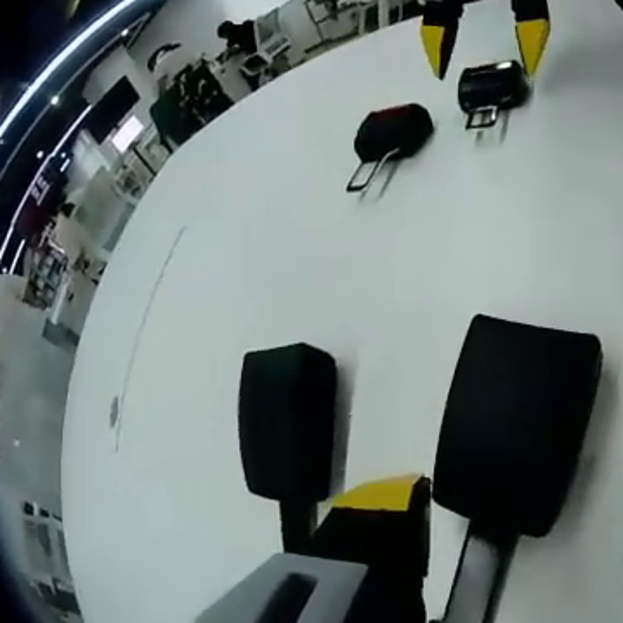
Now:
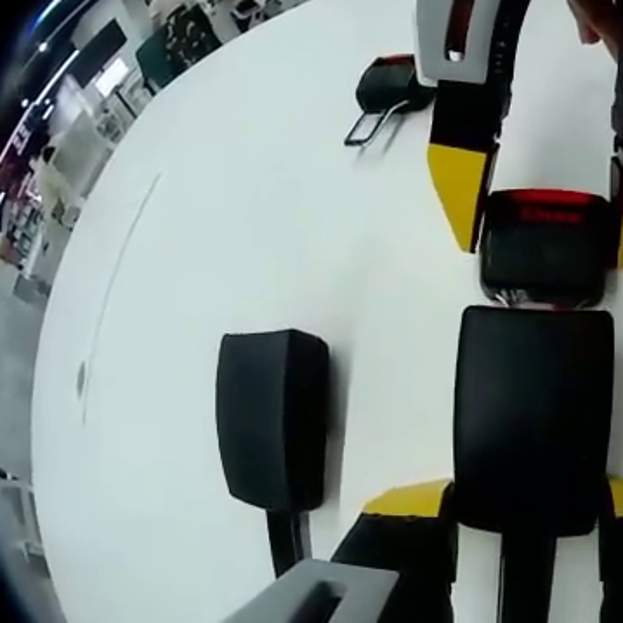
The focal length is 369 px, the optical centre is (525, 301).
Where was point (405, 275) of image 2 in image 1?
[400, 298]
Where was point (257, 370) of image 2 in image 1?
[273, 379]
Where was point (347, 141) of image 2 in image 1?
[349, 187]
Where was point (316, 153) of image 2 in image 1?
[320, 200]
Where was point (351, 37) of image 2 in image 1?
[352, 92]
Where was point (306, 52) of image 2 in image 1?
[312, 108]
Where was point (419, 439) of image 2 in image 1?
[411, 437]
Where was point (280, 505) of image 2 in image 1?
[290, 498]
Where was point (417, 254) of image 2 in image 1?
[410, 279]
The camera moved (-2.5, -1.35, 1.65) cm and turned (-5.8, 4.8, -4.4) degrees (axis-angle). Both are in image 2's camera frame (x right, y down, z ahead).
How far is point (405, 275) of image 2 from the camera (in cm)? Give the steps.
Same point in image 1: (400, 298)
Lens distortion: small
Without the rotation = (400, 298) rotated by (5.8, -4.8, 4.4) degrees = (365, 249)
Disparity in x = 365 - 405 = -40 px
Pixels from centre = 365 - 525 = -160 px
Depth = (focal length * move right - pixels from centre * move ahead) / disparity = (369 * (-2.5) - (-160) * 1.65) / (-40) = (-922.5 - (-264)) / (-40) = -658.5 / (-40) = 16.5 cm
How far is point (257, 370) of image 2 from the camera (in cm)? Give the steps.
Same point in image 1: (273, 379)
Lens distortion: too large to triangulate
Depth ~ 11.4 cm
